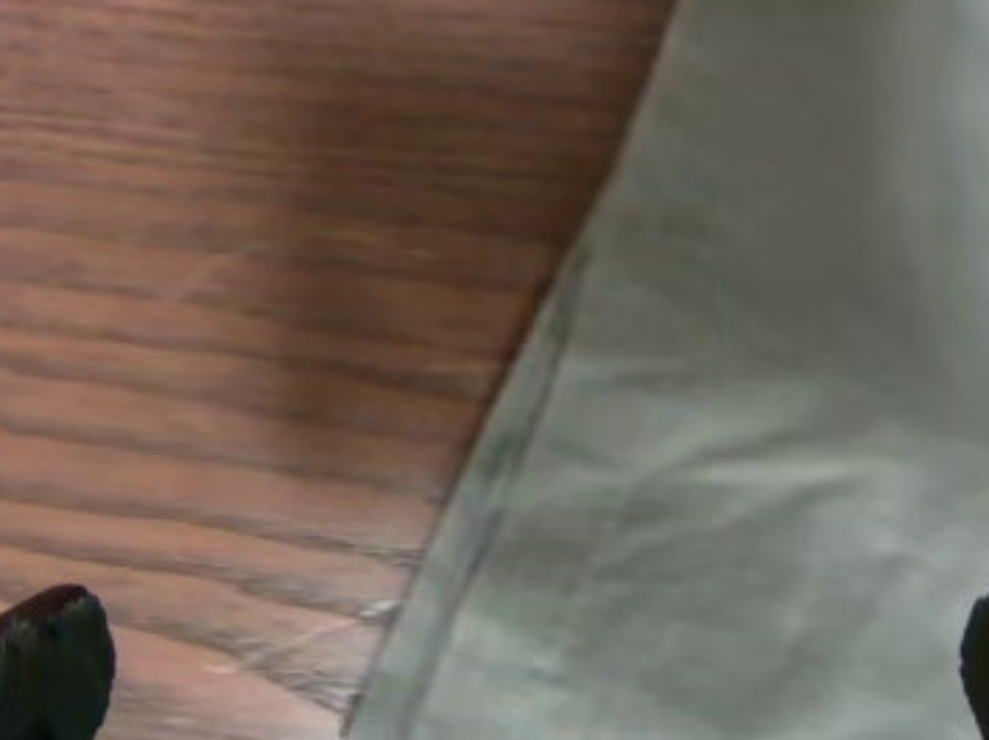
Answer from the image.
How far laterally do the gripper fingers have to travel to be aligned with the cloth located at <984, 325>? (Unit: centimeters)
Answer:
right by 8.2
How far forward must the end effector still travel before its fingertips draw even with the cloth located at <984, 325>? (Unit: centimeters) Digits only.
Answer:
7.8
